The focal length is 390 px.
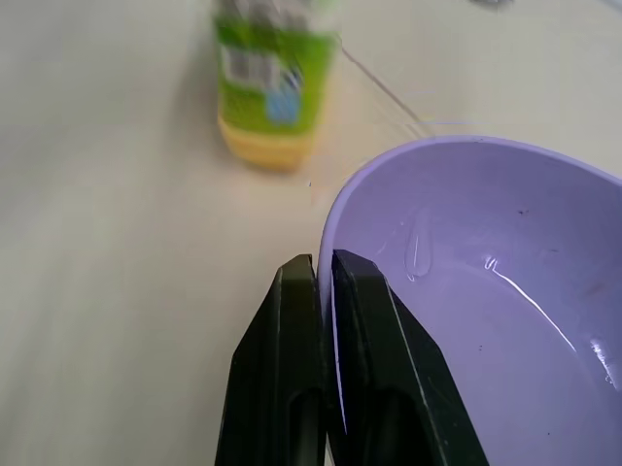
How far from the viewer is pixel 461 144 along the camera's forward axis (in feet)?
0.409

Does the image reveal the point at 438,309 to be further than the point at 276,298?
Yes

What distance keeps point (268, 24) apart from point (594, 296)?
0.540ft

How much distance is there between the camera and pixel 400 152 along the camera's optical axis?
0.116m

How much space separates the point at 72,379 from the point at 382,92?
28.0cm

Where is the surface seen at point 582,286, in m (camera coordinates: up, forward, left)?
(-0.021, 0.142, -0.104)

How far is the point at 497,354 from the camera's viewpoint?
0.137 m

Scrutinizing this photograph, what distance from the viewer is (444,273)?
147 millimetres

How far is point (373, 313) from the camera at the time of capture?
69mm

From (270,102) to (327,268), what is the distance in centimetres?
12.5

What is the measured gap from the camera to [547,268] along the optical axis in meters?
0.147

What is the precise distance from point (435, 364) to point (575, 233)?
11.3 cm

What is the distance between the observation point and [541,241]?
0.145m

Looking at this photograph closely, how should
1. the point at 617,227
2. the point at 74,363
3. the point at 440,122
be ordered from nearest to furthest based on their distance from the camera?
1. the point at 617,227
2. the point at 74,363
3. the point at 440,122

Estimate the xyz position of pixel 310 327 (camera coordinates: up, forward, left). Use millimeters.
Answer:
(-16, 65, -1)

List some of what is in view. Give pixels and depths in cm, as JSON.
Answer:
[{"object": "bottle", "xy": [276, 88], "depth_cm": 17.8}]

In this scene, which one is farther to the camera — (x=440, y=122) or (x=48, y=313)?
(x=440, y=122)

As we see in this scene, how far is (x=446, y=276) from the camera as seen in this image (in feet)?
0.481
